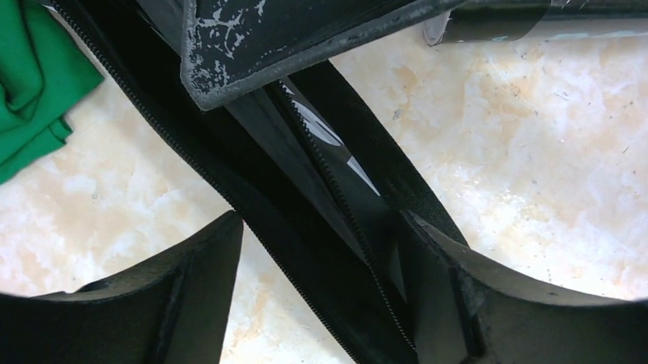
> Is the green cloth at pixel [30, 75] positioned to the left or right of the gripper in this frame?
Left.
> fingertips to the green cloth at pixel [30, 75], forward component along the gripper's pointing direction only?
About 13.2cm along the axis.
